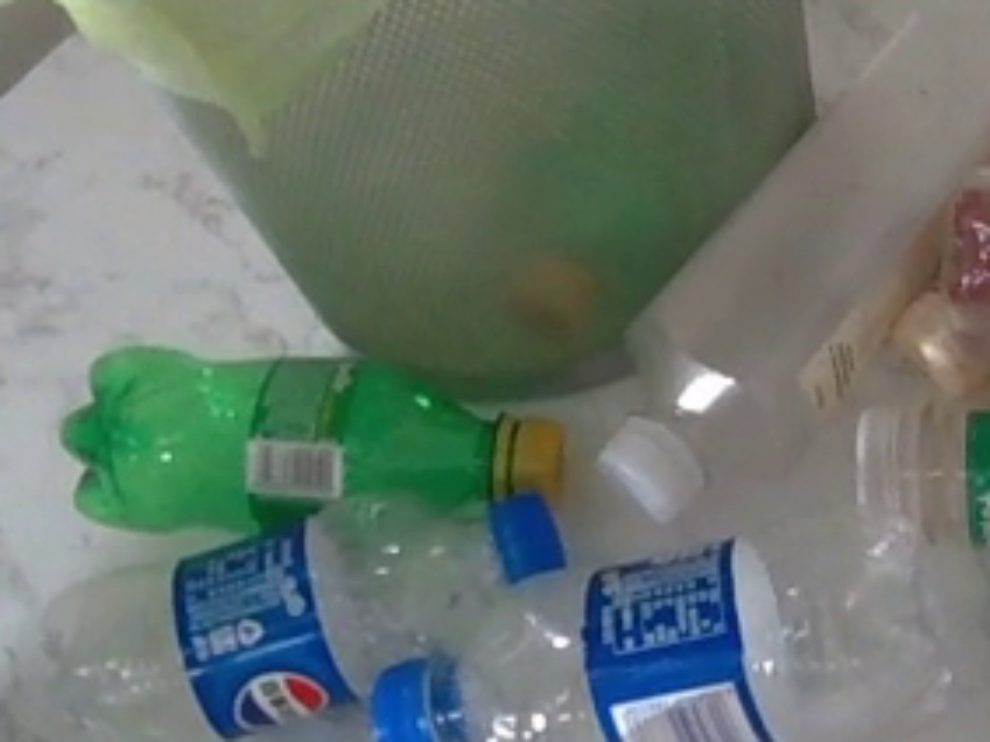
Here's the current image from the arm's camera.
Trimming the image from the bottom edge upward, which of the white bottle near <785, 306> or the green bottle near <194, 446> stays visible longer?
the white bottle
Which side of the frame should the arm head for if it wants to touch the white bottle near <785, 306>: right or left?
right
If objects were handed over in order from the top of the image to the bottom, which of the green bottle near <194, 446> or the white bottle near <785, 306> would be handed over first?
the white bottle
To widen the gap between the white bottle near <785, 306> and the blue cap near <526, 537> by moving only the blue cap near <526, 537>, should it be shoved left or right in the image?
left
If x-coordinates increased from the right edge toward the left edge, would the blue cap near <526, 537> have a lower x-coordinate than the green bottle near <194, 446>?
yes
